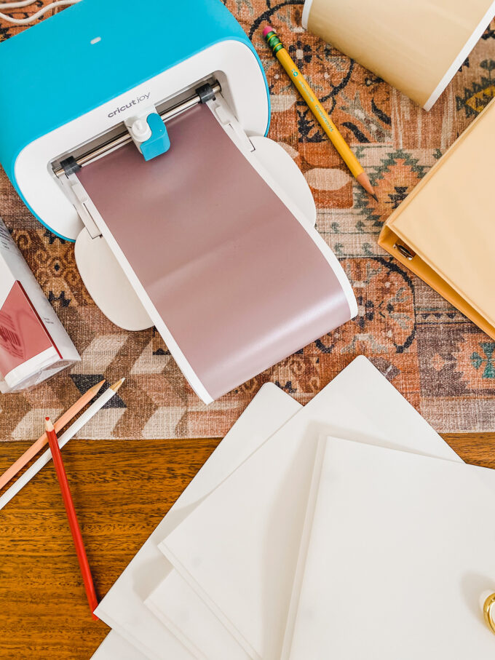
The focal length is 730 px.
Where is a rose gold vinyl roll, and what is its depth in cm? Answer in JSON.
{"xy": [215, 252], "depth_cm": 58.5}
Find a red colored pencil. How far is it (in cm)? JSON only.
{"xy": [72, 516], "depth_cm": 63.6}
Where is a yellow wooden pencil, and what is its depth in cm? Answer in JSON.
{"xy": [317, 108], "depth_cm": 68.4}
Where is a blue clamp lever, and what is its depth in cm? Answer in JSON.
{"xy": [156, 137], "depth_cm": 57.9}
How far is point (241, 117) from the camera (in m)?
0.621
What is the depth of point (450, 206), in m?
0.610
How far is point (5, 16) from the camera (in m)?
0.698
